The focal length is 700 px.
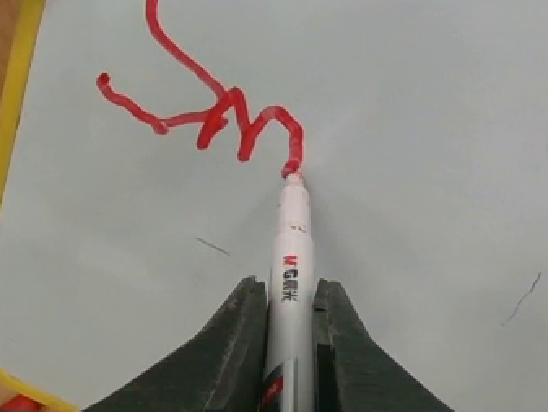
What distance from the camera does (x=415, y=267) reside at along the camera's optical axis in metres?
0.197

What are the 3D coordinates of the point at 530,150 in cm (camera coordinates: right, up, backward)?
(6.4, 1.4, -17.0)

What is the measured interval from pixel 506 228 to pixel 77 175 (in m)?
0.122

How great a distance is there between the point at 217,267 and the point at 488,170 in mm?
87

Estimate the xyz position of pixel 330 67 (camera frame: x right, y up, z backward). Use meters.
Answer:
(0.014, 0.034, -0.171)

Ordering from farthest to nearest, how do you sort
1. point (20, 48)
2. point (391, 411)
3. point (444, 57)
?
point (20, 48) > point (444, 57) > point (391, 411)

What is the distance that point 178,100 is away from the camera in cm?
18.6

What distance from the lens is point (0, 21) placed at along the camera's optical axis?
0.347 metres

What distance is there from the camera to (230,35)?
0.173 meters

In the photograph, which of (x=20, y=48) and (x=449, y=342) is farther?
(x=449, y=342)

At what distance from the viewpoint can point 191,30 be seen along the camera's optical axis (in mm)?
175

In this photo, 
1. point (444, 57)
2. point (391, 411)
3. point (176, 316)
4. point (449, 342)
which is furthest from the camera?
point (176, 316)

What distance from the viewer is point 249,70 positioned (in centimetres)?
17.7

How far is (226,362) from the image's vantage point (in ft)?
0.324

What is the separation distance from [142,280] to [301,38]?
98 millimetres

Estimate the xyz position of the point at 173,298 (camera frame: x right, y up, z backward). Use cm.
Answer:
(-3.2, -3.0, -22.6)

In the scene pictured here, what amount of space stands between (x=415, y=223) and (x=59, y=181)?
0.342ft

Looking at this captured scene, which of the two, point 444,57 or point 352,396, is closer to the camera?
point 352,396

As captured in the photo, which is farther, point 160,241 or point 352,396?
point 160,241

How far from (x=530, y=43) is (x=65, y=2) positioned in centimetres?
11.4

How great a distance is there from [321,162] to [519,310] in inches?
2.83

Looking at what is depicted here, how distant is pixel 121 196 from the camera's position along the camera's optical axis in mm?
208

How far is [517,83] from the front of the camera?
0.530ft
